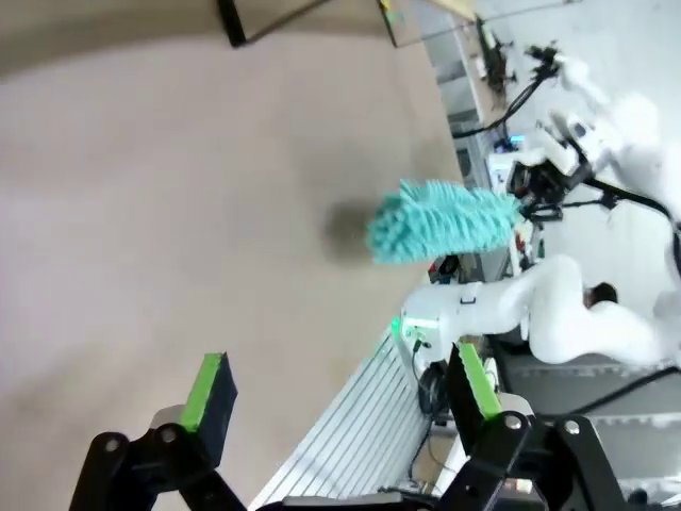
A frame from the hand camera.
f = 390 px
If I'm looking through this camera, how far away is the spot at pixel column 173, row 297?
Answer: 0.281 m
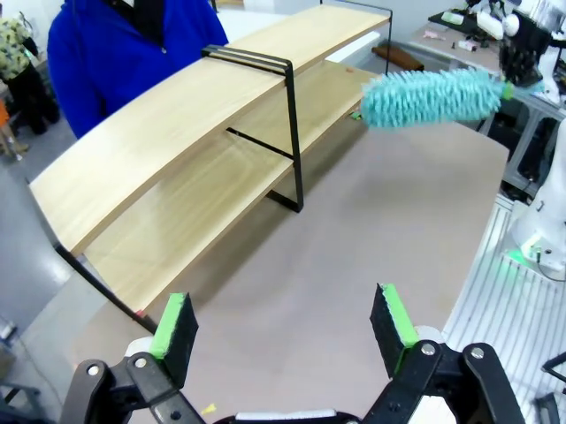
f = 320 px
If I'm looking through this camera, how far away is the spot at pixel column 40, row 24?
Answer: 2.767 m
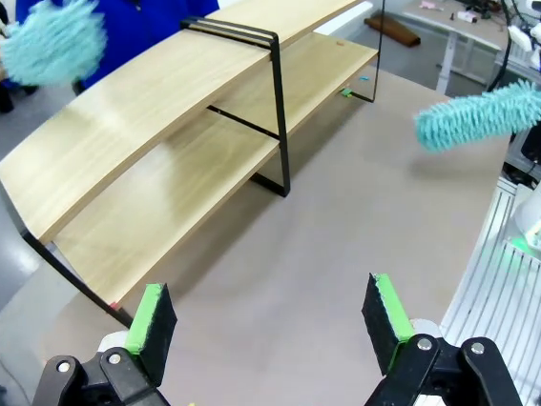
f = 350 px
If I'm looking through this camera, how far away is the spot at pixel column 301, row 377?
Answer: 0.512 m
